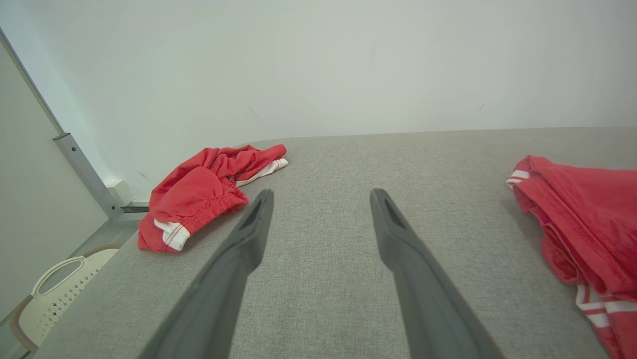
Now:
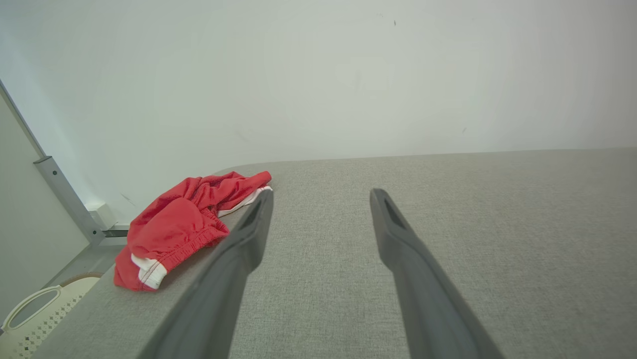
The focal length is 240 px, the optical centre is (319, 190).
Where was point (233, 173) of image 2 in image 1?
[248, 146]
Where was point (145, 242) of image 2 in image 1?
[167, 207]
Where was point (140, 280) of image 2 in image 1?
[164, 242]
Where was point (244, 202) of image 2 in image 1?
[260, 174]
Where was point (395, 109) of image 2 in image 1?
[412, 84]
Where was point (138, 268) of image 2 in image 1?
[162, 231]
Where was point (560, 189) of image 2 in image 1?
[582, 164]
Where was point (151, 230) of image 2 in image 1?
[172, 197]
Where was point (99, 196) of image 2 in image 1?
[116, 173]
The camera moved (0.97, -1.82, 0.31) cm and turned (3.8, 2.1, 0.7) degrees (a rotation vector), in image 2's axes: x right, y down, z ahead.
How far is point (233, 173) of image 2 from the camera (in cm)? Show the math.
In image 1: (248, 146)
Lens distortion: small
With the camera's turn undone = (248, 146) rotated by (-3.8, -2.1, -0.7) degrees = (239, 163)
Parallax in y = 163 − 173 = -10 px
Pixels from centre = 163 − 190 = -27 px
Depth = (focal length × move down − pixels from centre × move ahead) / parallax = (240 × (-1.82) − (-27) × 0.31) / (-10) = (-436.8 − (-8.37)) / (-10) = -428.43 / (-10) = 42.8 cm
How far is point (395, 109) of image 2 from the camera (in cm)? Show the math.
In image 1: (412, 84)
Lens distortion: small
With the camera's turn undone = (412, 84) rotated by (-3.8, -2.1, -0.7) degrees = (399, 103)
Parallax in y = 103 − 109 = -6 px, too small to triangulate
Estimated depth ≈ 58.9 cm
